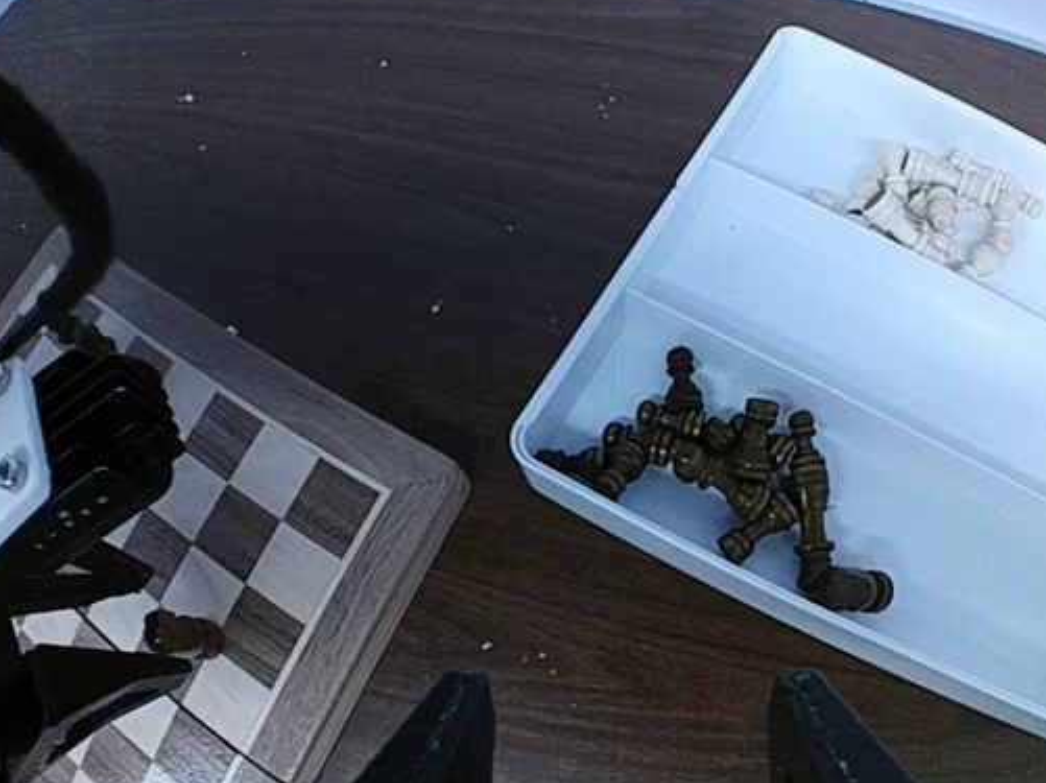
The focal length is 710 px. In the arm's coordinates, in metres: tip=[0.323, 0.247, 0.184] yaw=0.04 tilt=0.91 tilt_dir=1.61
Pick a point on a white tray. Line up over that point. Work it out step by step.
White tray: at (1007, 418)
Spot straight below the gripper: (633, 694)
Error right in the image ≈ 0.173 m
Error up in the image ≈ 0.105 m
Image right, in the arm's axes = (cos(yaw), sin(yaw)) = (cos(0.04), sin(0.04)) = (0.999, 0.040)
Image up, in the arm's axes = (-sin(yaw), cos(yaw)) = (-0.040, 0.999)
Move = error right × image right + error up × image up = 0.173 × (0.999, 0.040) + 0.105 × (-0.040, 0.999) = (0.169, 0.112) m
Target = tip + move = (0.323, 0.247) + (0.169, 0.112) = (0.492, 0.359) m
Length of the move = √(0.169² + 0.112²) = 0.203 m
Lined up to begin with (within 0.02 m)? 0.203 ≥ 0.02, so no
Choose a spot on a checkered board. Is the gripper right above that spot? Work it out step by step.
Checkered board: at (249, 539)
Spot straight below the gripper: (633, 694)
Error right in the image ≈ -0.149 m
Error up in the image ≈ 0.050 m
Image right, in the arm's axes = (cos(yaw), sin(yaw)) = (cos(0.04), sin(0.04)) = (0.999, 0.040)
Image up, in the arm's axes = (-sin(yaw), cos(yaw)) = (-0.040, 0.999)
Move = error right × image right + error up × image up = -0.149 × (0.999, 0.040) + 0.050 × (-0.040, 0.999) = (-0.151, 0.044) m
Target = tip + move = (0.323, 0.247) + (-0.151, 0.044) = (0.172, 0.291) m
Length of the move = √((-0.151)² + 0.044²) = 0.157 m
Lined up (within 0.02 m)? 0.157 ≥ 0.02, so no
